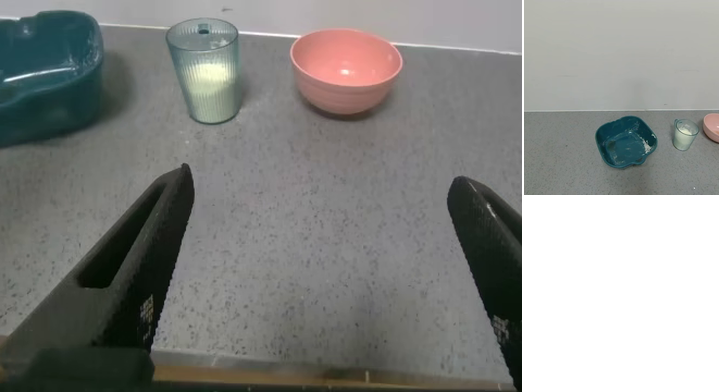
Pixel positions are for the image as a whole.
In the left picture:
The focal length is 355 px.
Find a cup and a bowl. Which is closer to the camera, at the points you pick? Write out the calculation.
Cup: at (204, 71), depth ≈ 40.9 cm
Bowl: at (345, 70), depth ≈ 53.0 cm
Depths: 40.9 < 53.0
Closer to the camera: cup
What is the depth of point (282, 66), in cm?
58.1
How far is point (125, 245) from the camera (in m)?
0.089
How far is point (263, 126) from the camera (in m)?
0.480
